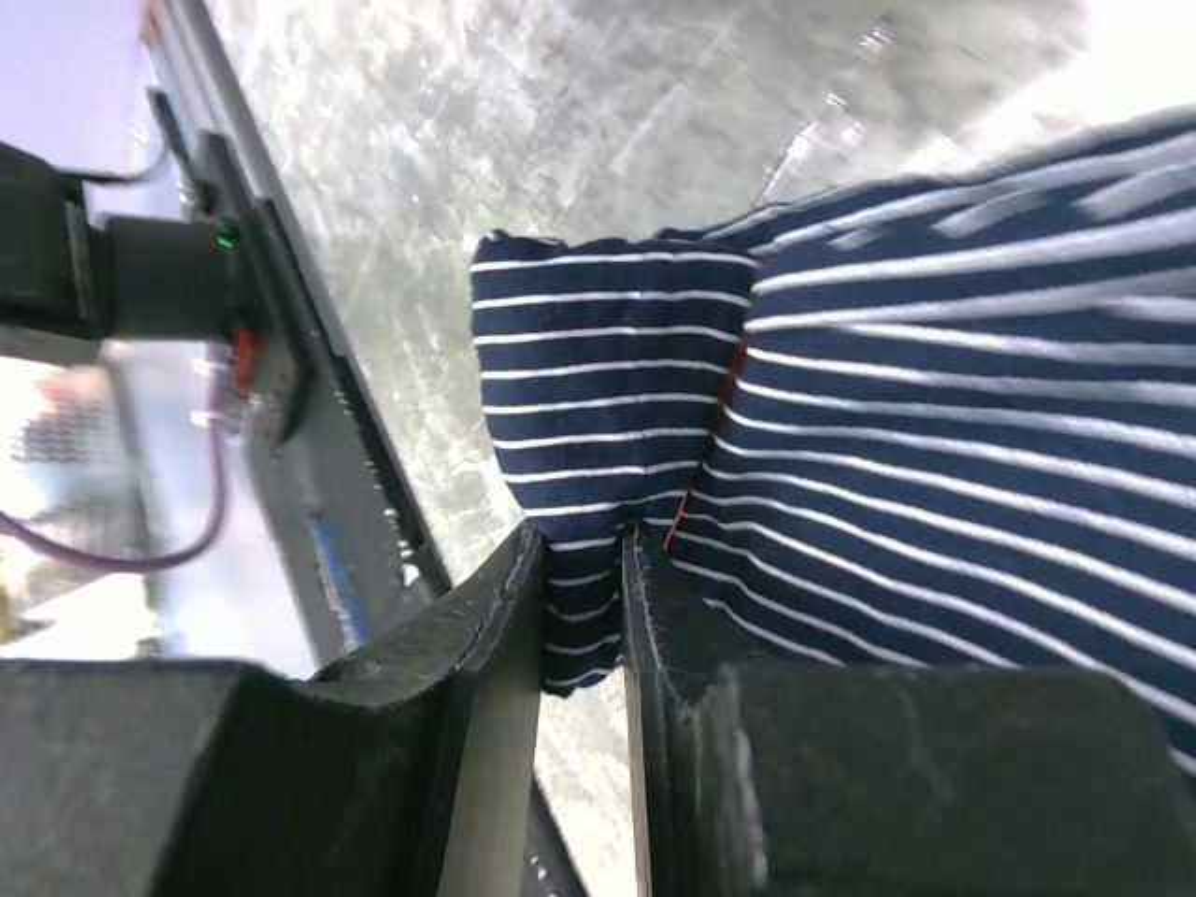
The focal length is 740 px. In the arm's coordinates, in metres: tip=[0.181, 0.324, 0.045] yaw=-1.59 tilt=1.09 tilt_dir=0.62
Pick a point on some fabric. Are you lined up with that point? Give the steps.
Fabric: at (948, 471)
Going straight down, the gripper lands at: (695, 517)
Error right in the picture ~ 0.062 m
Error up in the picture ~ 0.017 m
Picture right, in the arm's axes = (cos(yaw), sin(yaw)) = (cos(-1.59), sin(-1.59)) = (-0.019, -1.000)
Picture up, in the arm's axes = (-sin(yaw), cos(yaw)) = (1.000, -0.019)
Move = error right * picture right + error up * picture up = 0.062 * (-0.019, -1.000) + 0.017 * (1.000, -0.019) = (0.016, -0.062) m
Goal = tip + move = (0.181, 0.324) + (0.016, -0.062) = (0.197, 0.262) m
Distance to move = sqrt(0.016**2 + (-0.062)**2) = 0.064 m
Lined up (within 0.02 m)? 0.064 >= 0.02, so no
